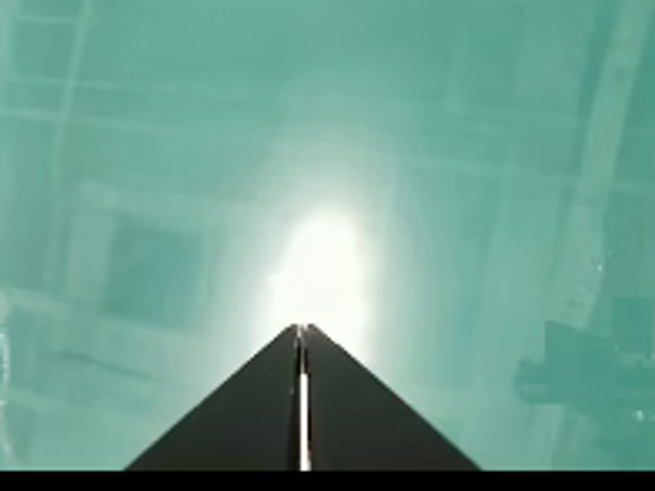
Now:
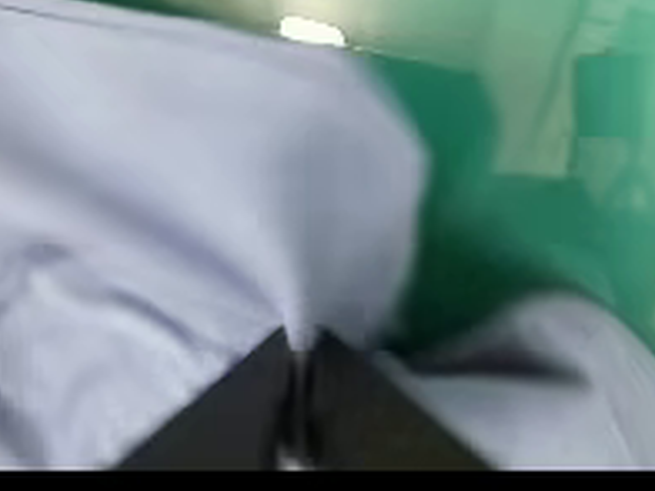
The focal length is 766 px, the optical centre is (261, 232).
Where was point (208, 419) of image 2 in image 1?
on the gripper
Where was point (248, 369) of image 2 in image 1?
on the gripper
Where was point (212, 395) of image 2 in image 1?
on the gripper
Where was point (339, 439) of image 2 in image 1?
on the gripper
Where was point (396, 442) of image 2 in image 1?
on the gripper
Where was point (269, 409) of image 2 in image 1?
on the gripper
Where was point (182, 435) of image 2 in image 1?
on the gripper
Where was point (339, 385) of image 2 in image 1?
on the gripper
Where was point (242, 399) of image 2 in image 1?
on the gripper
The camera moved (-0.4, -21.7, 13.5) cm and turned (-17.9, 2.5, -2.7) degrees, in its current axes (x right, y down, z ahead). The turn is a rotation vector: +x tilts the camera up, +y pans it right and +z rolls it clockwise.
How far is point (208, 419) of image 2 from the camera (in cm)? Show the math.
Match in image 1: it moves with the camera, so can't triangulate
Estimated depth ≈ 11.9 cm
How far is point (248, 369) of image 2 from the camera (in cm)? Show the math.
Match in image 1: it moves with the camera, so can't triangulate
Estimated depth ≈ 14.0 cm
